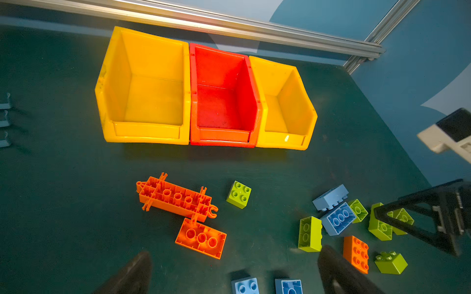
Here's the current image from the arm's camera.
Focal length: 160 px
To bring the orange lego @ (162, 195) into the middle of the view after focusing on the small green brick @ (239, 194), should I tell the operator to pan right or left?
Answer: left
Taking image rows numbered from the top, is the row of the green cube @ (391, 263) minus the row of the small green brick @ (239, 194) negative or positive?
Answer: positive
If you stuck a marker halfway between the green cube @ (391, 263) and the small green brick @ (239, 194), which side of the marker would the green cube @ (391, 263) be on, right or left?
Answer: right
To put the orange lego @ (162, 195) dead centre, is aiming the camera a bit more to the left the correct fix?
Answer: yes
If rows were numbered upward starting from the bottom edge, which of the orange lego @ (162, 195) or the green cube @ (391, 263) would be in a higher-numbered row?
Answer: the orange lego
